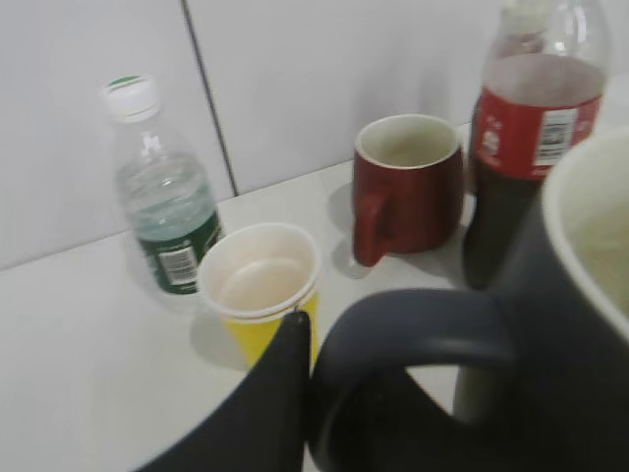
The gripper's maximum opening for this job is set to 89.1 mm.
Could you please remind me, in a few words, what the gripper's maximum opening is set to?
89.1 mm
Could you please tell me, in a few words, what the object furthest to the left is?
A clear plastic bottle
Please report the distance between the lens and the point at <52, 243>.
43.0cm
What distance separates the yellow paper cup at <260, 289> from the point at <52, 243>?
23.6cm
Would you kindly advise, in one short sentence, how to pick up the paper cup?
Please grip it lightly around its sides so that it isn't crushed.
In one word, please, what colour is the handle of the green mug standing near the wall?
Red
